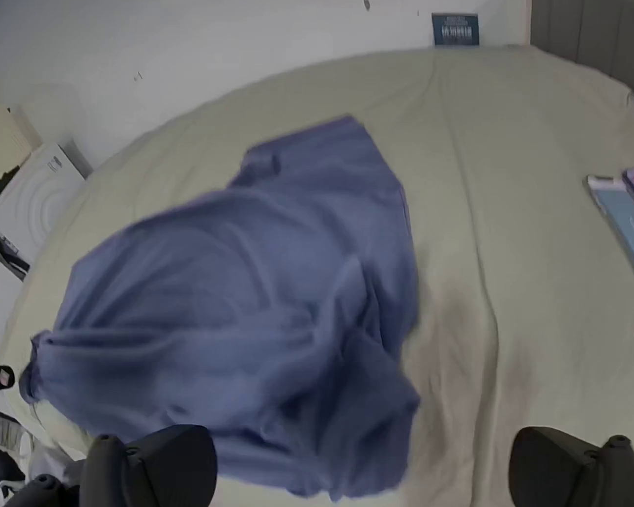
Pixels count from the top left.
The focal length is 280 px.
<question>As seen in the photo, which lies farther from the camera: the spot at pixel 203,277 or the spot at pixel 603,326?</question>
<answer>the spot at pixel 203,277</answer>
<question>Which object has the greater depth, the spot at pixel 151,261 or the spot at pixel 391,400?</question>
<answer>the spot at pixel 151,261</answer>
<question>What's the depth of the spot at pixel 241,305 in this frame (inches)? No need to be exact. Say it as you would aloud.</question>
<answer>ten inches</answer>
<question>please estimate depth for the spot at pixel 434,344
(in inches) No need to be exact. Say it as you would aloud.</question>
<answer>seven inches</answer>
